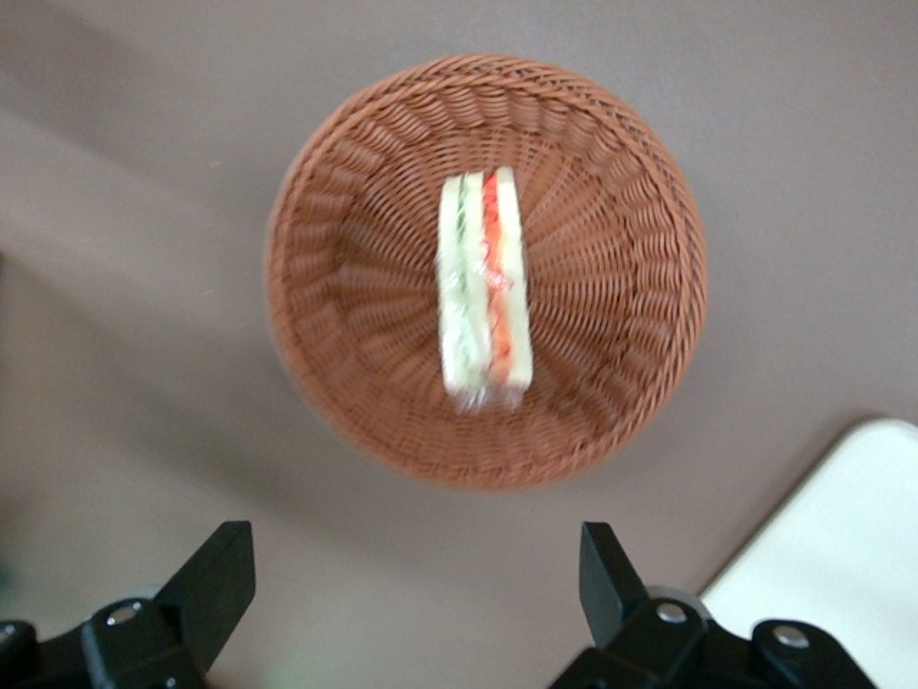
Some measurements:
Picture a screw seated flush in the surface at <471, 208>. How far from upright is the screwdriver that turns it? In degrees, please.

45

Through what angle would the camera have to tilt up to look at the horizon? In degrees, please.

71

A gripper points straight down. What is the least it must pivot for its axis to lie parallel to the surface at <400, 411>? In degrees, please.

34

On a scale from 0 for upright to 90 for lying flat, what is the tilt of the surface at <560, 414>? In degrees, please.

34

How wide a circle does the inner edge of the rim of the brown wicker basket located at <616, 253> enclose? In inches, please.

11

